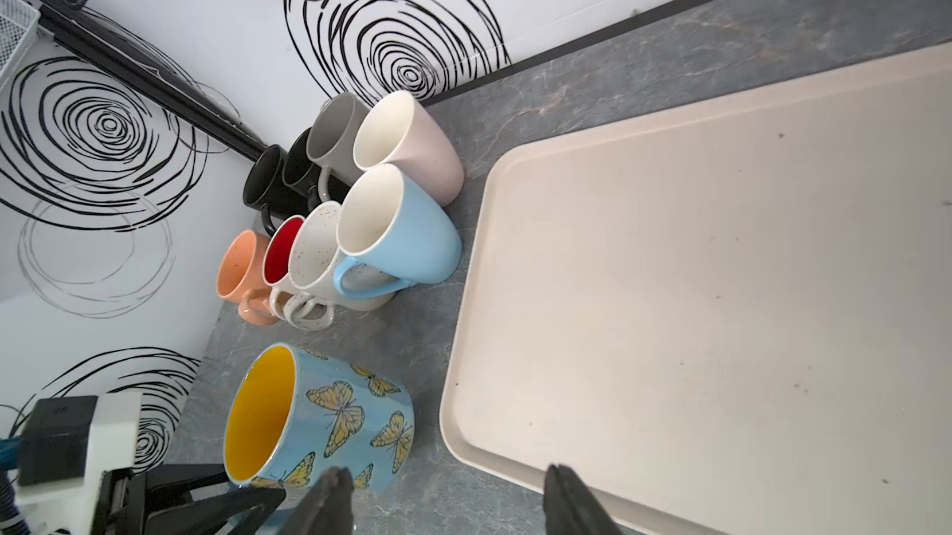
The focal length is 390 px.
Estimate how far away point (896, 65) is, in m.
0.222
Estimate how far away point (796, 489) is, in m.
0.192
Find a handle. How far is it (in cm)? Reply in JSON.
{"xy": [301, 305], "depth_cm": 38.8}
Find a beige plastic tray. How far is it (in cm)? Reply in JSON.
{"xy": [732, 333], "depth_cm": 23.0}
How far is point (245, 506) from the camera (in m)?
0.261
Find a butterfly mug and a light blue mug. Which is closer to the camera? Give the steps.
Butterfly mug: pixel (316, 414), depth ≈ 24.5 cm
Light blue mug: pixel (396, 233), depth ≈ 30.9 cm
Depths: 24.5 < 30.9
Closer to the camera: butterfly mug
